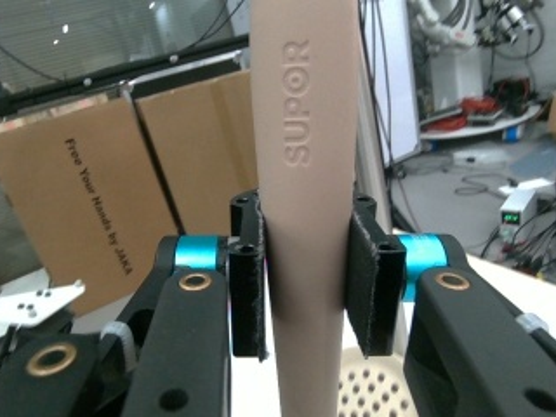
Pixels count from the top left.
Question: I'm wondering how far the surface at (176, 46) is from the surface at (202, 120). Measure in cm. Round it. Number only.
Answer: 109

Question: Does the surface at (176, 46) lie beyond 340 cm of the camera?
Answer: No.

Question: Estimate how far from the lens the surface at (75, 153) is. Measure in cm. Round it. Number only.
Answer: 165

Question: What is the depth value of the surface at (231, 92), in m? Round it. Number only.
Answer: 1.89

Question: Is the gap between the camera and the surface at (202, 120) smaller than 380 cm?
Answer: Yes.

